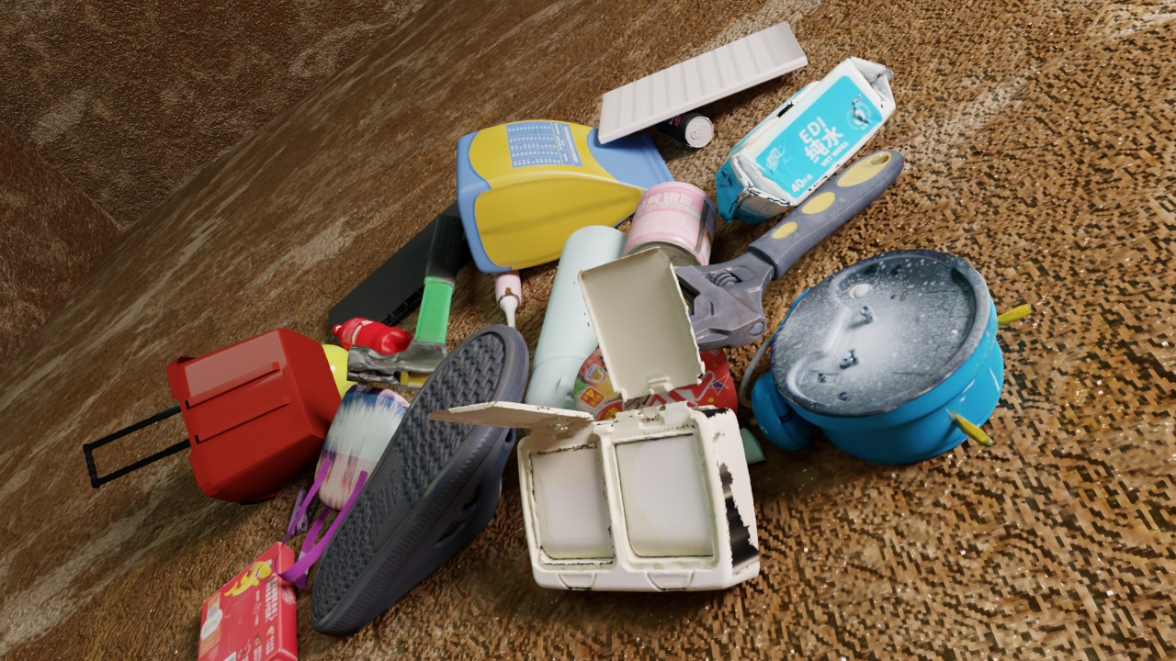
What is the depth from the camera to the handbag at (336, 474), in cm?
71.0
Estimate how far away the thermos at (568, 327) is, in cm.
64.7
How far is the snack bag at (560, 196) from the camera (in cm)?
85.1
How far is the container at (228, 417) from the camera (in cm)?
80.7
